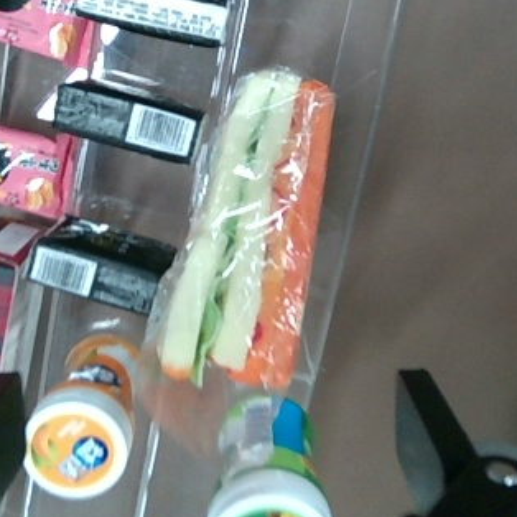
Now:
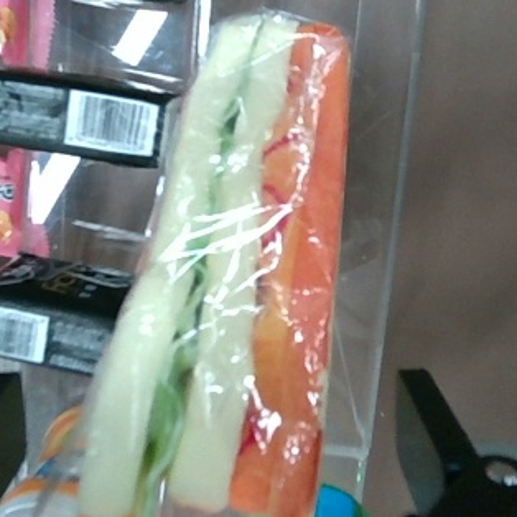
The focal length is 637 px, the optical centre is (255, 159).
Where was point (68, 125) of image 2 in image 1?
[129, 128]
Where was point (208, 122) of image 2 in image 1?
[240, 144]
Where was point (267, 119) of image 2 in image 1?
[278, 145]
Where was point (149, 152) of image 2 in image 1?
[185, 153]
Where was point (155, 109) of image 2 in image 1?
[193, 123]
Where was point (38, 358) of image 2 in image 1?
[85, 292]
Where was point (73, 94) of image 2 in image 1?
[135, 107]
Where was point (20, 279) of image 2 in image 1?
[74, 234]
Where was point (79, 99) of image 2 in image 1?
[140, 111]
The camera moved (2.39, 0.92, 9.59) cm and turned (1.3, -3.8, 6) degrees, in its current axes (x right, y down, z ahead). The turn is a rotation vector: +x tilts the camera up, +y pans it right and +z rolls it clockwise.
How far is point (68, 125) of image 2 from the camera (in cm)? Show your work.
Same point in image 1: (129, 128)
Lens distortion: small
Corrected for the turn = (129, 128) rotated by (-1.3, 3.8, -6) degrees = (171, 154)
Disparity in x = 171 - 68 = 103 px
Pixels from centre = 171 - 255 = -84 px
Depth = (focal length * move right - pixels from centre * move ahead) / disparity = (637 * 2.39 - (-84) * 9.59) / 103 = (1522.43 - (-805.56)) / 103 = 2327.99 / 103 = 22.6 cm
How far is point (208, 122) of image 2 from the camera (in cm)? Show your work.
Same point in image 1: (240, 144)
Lens distortion: small
Corrected for the turn = (240, 144) rotated by (-1.3, 3.8, -6) degrees = (281, 158)
Disparity in x = 281 - 208 = 73 px
Pixels from centre = 281 - 255 = 26 px
Depth = (focal length * move right - pixels from centre * move ahead) / disparity = (637 * 2.39 - 26 * 9.59) / 73 = (1522.43 - 249.34) / 73 = 1273.09 / 73 = 17.4 cm
